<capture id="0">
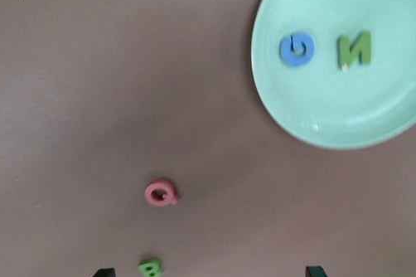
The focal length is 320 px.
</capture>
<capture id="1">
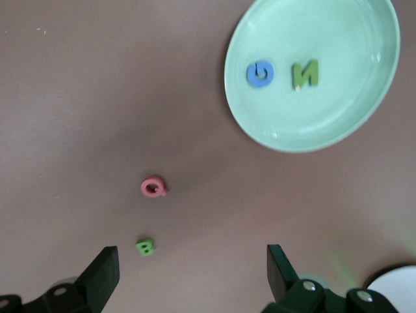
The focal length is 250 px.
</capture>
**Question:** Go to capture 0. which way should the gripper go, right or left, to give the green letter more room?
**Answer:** Left

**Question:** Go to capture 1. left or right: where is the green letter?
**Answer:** Right

